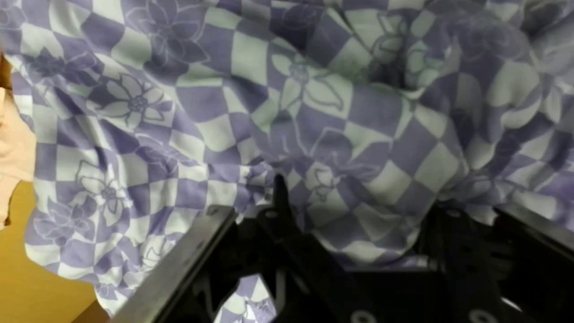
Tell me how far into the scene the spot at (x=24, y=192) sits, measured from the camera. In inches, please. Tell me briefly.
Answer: In this image, the depth of the spot at (x=24, y=192) is roughly 16.7 in.
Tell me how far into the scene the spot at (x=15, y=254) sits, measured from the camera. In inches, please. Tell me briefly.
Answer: In this image, the depth of the spot at (x=15, y=254) is roughly 19.2 in.
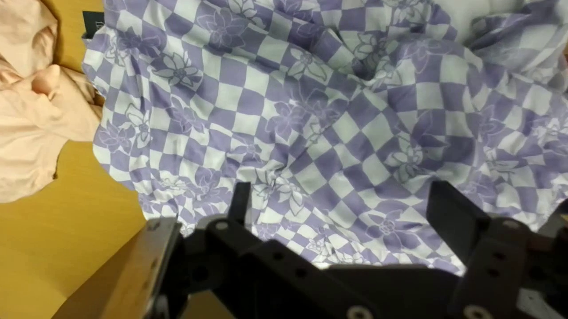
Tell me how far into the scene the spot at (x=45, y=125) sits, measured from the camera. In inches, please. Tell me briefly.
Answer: In this image, the depth of the spot at (x=45, y=125) is roughly 18.0 in.
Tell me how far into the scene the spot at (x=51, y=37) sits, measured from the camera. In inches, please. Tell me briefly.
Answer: In this image, the depth of the spot at (x=51, y=37) is roughly 16.0 in.
